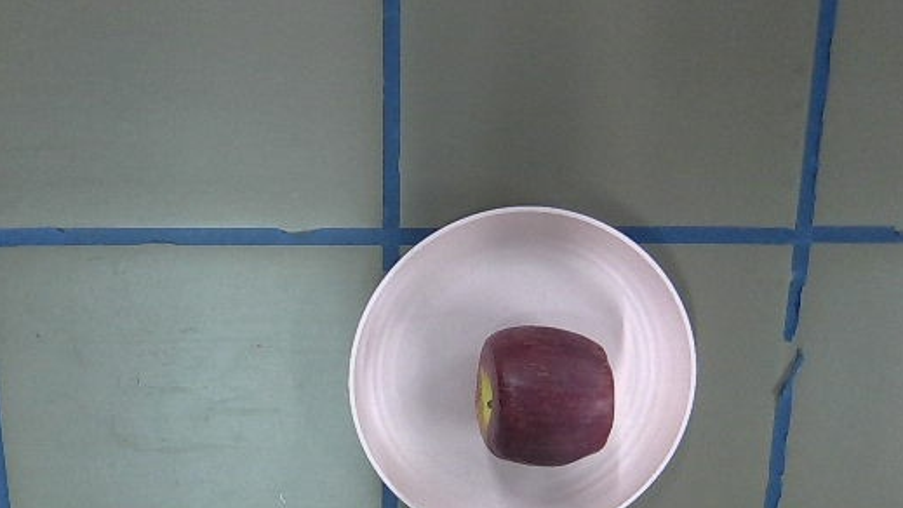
Prompt: If held right in front of the wrist camera, which would block more of the view, the plate at (510,267) or the apple?
Response: the plate

Prompt: Suppose the apple exactly fills one box and the plate at (510,267) exactly fills another. Which box holds the plate at (510,267), the smaller box or the bigger box?
Response: the bigger box

